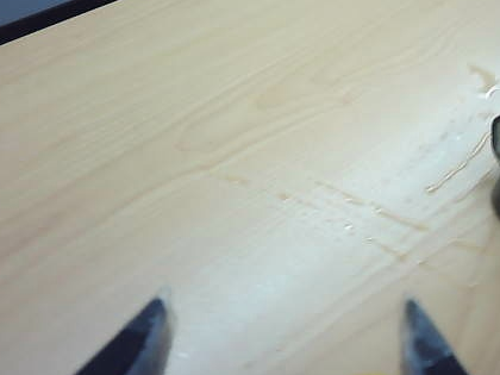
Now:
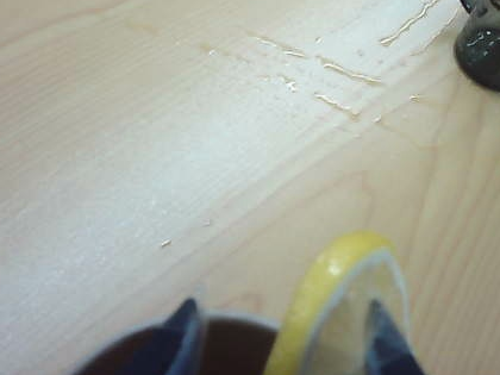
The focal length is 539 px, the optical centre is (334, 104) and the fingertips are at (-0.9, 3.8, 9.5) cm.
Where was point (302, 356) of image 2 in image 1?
out of view
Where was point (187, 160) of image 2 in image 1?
[266, 293]
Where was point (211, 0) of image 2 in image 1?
[290, 156]
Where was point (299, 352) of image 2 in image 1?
out of view
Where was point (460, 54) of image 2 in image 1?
[496, 201]
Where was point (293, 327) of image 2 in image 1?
out of view
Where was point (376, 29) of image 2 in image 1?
[423, 178]
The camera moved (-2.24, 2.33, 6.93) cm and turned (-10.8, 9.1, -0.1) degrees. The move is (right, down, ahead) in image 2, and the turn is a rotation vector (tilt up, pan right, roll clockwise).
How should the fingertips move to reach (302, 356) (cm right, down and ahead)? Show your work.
In image 1: out of view, so can't triangulate
Depth by eye ≈ 10.0 cm
Right of the camera = (x - centre x) × depth / focal length = (302 - 334) × 10.0 / 539 = -0.6 cm
Down from the camera = (y - centre y) × depth / focal length = (356 - 104) × 10.0 / 539 = 4.7 cm
From the fingertips = (right, down, depth) - fingertips = (-0.6, 4.7, 10.0) - (-0.9, 3.8, 9.5) = (0.3, 0.9, 0.5) cm
Is that point where the fingertips would close? yes
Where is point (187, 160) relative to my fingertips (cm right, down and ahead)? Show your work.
In image 1: (266, 293)
Lens distortion: small
Corrected for the turn = (266, 293) rotated by (10.8, -9.1, 0.1) degrees = (181, 189)
Shift in y = 189 - 160 = 29 px
Pixels from centre = 189 - 104 = 85 px
Depth = (focal length × move down - pixels from centre × move ahead) / shift = (539 × 2.33 - 85 × 6.93) / 29 = (1255.87 - 589.05) / 29 = 666.82 / 29 = 23.0 cm
Right of the camera = (x - centre x) × depth / focal length = (187 - 334) × 23.0 / 539 = -6.3 cm
Down from the camera = (y - centre y) × depth / focal length = (160 - 104) × 23.0 / 539 = 2.4 cm
From the fingertips = (right, down, depth) - fingertips = (-6.3, 2.4, 23.0) - (-0.9, 3.8, 9.5) = (-5.4, -1.4, 13.5) cm
Is that point where the fingertips would close? no
